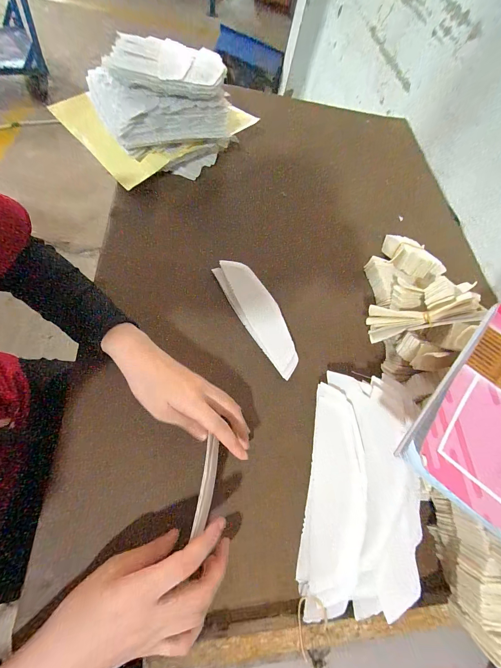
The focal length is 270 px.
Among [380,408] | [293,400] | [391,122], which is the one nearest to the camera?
[380,408]

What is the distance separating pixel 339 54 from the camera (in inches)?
43.73

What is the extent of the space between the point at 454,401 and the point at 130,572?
0.307 m

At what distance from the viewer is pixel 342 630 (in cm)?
25.7

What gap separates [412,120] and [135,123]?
700 mm

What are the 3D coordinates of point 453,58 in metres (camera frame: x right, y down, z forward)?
(0.444, -0.601, 0.593)

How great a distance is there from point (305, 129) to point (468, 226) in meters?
0.428

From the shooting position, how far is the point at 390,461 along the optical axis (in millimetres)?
295

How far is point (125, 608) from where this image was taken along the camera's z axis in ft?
0.705

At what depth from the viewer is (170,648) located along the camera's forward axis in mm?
225

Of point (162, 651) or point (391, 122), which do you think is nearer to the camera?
point (162, 651)

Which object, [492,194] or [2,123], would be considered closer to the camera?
[492,194]

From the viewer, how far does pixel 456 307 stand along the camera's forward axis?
1.066 feet

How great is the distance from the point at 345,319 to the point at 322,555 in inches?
12.38

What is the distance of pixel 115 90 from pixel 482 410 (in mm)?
649

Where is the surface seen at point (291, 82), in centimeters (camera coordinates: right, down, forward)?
(21.9, -134.2, 144.8)

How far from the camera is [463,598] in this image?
246 mm

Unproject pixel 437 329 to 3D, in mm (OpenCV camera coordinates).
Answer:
(229, -5, 332)

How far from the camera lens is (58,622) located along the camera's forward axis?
214 millimetres

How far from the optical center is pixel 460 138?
1.930 ft

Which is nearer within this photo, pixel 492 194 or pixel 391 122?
pixel 492 194

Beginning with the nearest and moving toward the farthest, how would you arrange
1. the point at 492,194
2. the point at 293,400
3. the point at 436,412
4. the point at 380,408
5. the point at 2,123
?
the point at 436,412 < the point at 380,408 < the point at 293,400 < the point at 492,194 < the point at 2,123

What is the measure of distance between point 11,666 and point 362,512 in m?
0.311
